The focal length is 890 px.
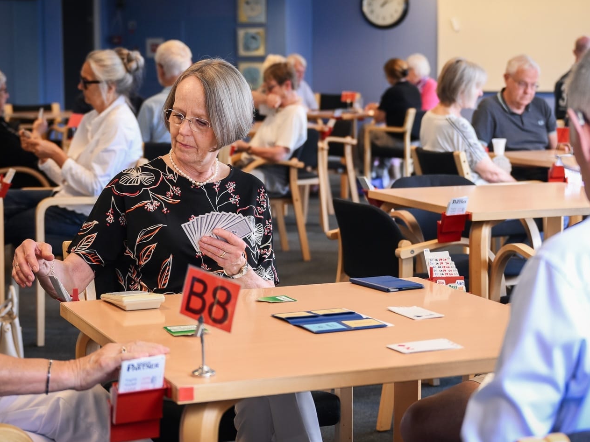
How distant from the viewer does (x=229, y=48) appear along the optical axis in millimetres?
12828

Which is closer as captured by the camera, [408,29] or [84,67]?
[84,67]

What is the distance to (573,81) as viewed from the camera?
126 cm

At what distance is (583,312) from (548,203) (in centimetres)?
236

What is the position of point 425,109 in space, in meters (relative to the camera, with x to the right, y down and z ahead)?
(1.42, -1.21, 9.54)

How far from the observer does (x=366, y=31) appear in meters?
13.0

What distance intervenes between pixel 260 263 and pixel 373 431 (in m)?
1.00

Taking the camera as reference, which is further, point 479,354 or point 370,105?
point 370,105

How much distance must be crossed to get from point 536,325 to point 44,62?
41.0 feet

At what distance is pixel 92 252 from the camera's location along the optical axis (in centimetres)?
234

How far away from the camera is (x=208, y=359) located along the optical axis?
60.3 inches

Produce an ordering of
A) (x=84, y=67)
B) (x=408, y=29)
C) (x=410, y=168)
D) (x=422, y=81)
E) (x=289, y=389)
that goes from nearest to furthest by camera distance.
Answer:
1. (x=289, y=389)
2. (x=84, y=67)
3. (x=410, y=168)
4. (x=422, y=81)
5. (x=408, y=29)

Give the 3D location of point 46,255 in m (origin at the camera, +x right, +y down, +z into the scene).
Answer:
(-0.58, 0.08, 2.09)

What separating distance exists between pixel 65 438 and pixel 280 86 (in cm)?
476

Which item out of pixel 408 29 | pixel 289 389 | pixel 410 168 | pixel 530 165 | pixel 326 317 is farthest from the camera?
pixel 408 29

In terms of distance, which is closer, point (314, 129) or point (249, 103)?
point (249, 103)

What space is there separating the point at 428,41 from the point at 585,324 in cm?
1203

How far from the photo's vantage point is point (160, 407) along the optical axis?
4.67ft

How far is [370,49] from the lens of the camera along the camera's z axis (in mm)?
13033

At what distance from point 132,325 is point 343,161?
6.35 metres

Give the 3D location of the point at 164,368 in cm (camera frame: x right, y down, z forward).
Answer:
(-21, 23, 141)

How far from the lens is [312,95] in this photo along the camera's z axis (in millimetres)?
11231

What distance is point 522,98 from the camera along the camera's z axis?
5.76 meters
